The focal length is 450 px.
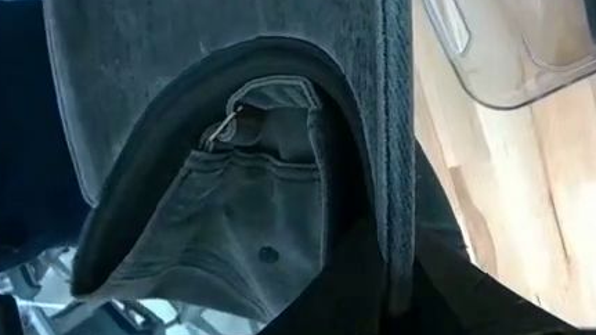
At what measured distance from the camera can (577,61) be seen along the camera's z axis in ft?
1.009

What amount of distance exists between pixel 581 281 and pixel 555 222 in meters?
0.053

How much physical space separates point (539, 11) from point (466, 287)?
1.069 ft

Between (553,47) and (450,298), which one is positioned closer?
(450,298)

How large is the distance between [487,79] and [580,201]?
0.123m

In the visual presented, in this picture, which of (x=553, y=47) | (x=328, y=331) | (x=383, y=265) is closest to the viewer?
(x=328, y=331)

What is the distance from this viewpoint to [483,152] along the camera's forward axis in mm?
378

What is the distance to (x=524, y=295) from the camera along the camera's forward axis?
37.9cm

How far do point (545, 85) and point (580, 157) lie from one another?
6.2 centimetres

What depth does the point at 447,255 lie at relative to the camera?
8.0 centimetres

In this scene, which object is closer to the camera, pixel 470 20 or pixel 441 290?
pixel 441 290

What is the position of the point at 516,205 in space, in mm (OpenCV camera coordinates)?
(189, 33, 367)

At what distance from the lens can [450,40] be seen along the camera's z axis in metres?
0.376

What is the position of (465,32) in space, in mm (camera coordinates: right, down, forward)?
(142, -114, 364)

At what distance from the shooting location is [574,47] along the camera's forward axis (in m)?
0.306

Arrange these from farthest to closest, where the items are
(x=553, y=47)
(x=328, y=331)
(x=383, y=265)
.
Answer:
(x=553, y=47)
(x=383, y=265)
(x=328, y=331)

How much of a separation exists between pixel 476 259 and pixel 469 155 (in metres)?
0.100

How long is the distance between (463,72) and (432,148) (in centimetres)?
7.8

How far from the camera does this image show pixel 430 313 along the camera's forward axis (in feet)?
0.233

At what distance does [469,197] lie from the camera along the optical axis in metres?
0.398

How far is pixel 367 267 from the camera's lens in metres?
0.076

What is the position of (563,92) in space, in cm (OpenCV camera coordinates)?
(20.2, -5.8, 31.9)
